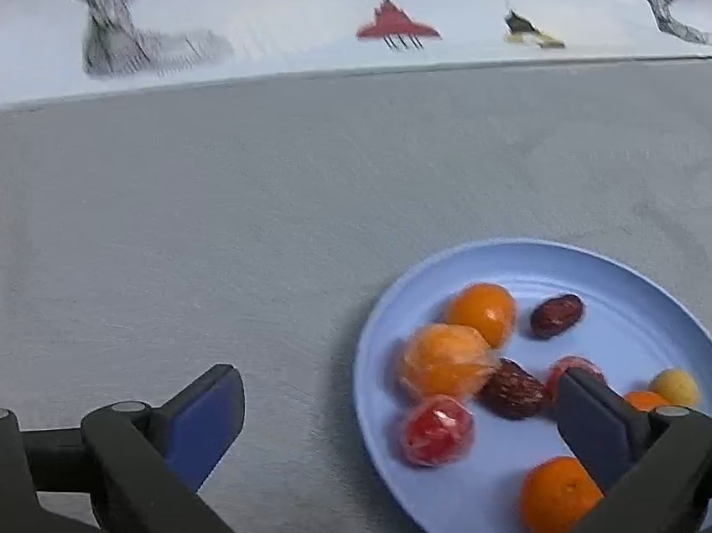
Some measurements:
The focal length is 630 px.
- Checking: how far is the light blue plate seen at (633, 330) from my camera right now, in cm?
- 34.0 cm.
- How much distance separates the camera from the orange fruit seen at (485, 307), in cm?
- 30.1 cm.
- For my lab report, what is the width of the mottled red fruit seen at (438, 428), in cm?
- 3.1 cm.
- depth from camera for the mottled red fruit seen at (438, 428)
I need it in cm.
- 25.0 cm.
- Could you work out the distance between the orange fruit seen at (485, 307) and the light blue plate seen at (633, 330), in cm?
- 10.2 cm.
